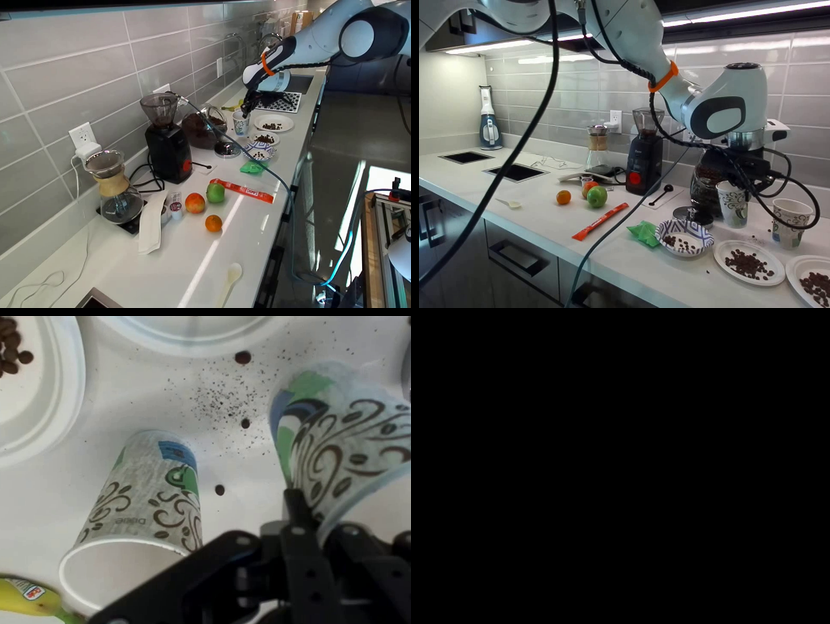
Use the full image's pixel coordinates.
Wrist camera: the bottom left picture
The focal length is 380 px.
### Need the closer of the spot at (390,587) and the spot at (331,511) to the camera.
The spot at (390,587)

### Need the closer of the spot at (89,450) and the cups at (363,439) to the camera.
The cups at (363,439)

### Need the closer of the spot at (125,481) and the spot at (355,494) to the camera.
The spot at (355,494)

### Need the closer of the spot at (101,319) and the spot at (174,591) to the camera.
The spot at (174,591)

### What's the length of the vector from the spot at (89,450) to the cups at (363,439) in centimetres?
22.7 cm

